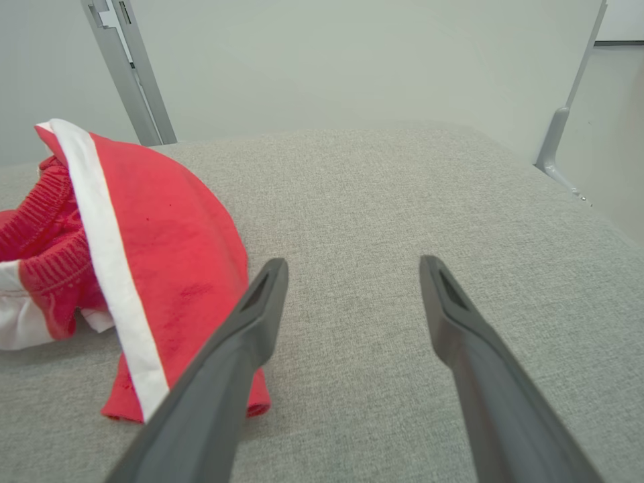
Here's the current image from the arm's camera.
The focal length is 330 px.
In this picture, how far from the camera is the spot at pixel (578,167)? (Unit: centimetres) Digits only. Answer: 105.4
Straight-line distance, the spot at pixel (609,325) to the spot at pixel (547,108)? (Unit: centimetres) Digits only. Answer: 83.7
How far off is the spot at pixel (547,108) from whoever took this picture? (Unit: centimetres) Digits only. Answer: 80.8
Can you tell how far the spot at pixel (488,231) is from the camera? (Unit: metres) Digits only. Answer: 0.255
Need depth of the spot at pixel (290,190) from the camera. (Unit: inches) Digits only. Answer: 12.0
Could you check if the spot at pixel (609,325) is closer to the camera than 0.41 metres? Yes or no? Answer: yes
